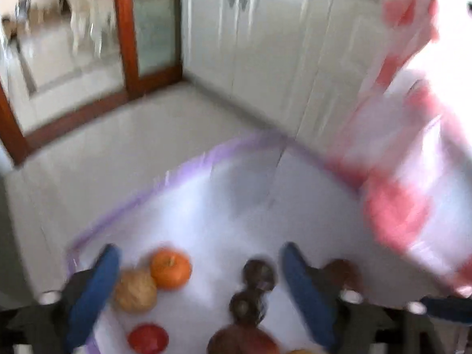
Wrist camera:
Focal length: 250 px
<question>When a scanner sweeps this picture from top to bottom, does it reach the orange at [170, 268] later than the small red tomato at [148, 339]? Format: JSON</question>
<answer>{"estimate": "no"}</answer>
<question>After mirroring the image left-to-right, which would appear higher, the orange at [170, 268] or the small red tomato at [148, 339]? Format: JSON</question>
<answer>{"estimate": "the orange"}</answer>
